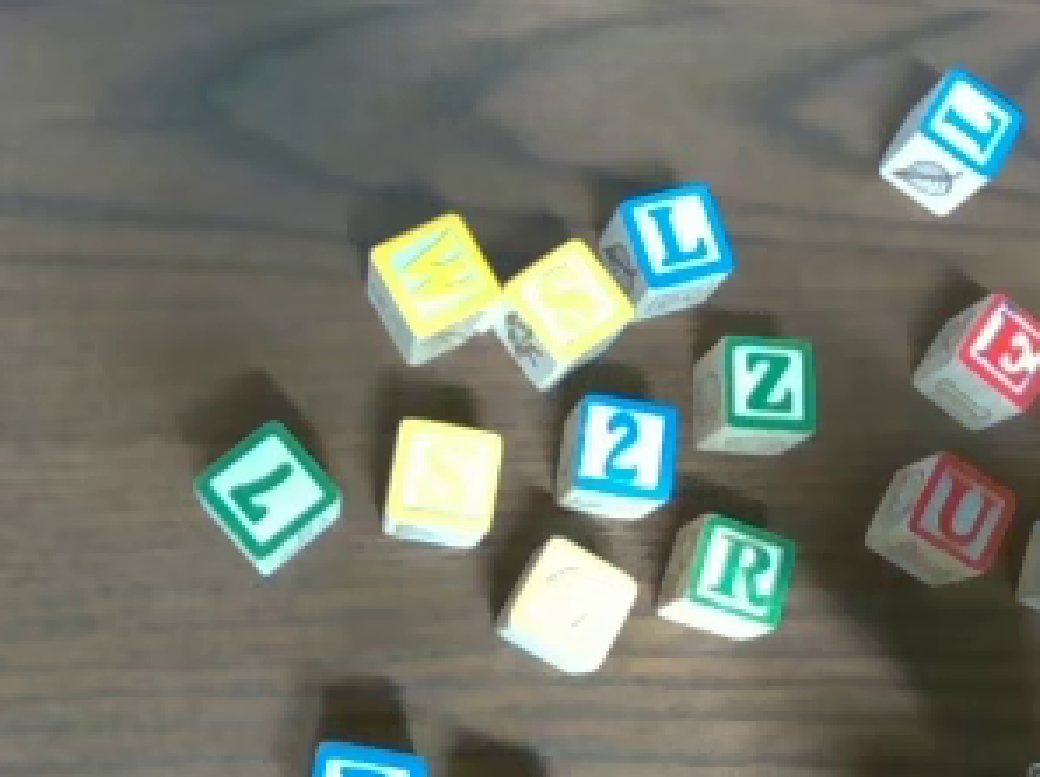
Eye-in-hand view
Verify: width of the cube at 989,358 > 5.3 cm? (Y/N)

N.

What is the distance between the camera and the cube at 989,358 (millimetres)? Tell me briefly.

From where the picture was taken, the cube at 989,358 is about 369 mm away.

